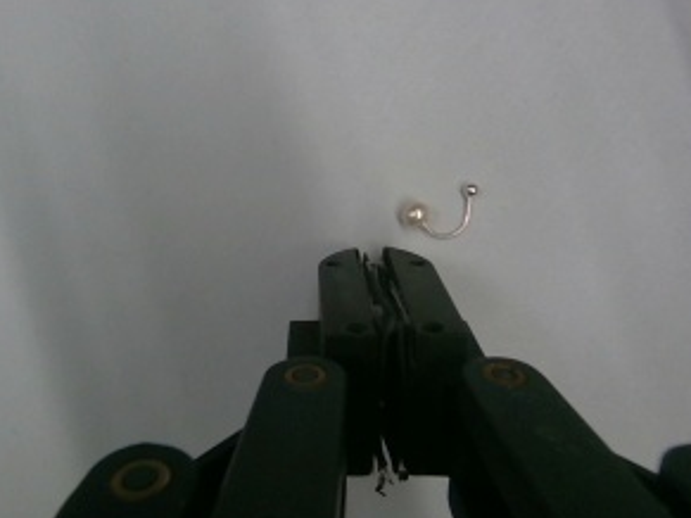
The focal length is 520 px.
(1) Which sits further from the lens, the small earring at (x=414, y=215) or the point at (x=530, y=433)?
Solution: small earring at (x=414, y=215)
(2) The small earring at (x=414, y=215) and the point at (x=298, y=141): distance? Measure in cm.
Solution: 3.1
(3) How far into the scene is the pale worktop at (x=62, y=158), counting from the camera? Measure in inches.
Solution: 4.5
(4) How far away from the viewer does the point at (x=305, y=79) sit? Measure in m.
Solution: 0.115
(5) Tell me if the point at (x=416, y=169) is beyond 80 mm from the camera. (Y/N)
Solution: Y
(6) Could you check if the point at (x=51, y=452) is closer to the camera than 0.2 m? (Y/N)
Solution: Y
